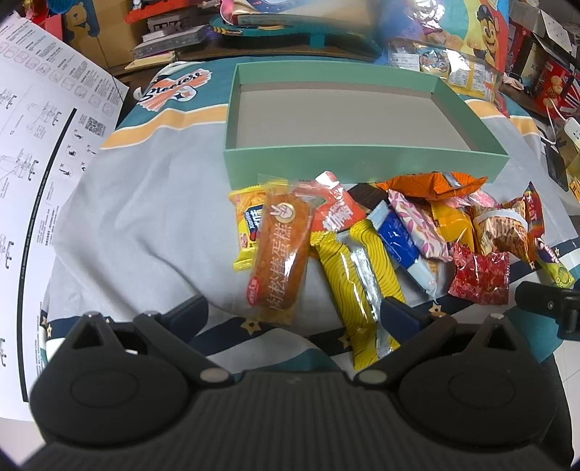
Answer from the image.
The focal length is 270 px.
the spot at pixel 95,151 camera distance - 412 mm
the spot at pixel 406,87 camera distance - 430 mm
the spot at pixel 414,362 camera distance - 65 mm
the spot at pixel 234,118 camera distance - 339 mm
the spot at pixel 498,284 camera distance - 221 mm
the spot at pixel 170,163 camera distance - 316 mm
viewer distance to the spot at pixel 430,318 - 98 mm
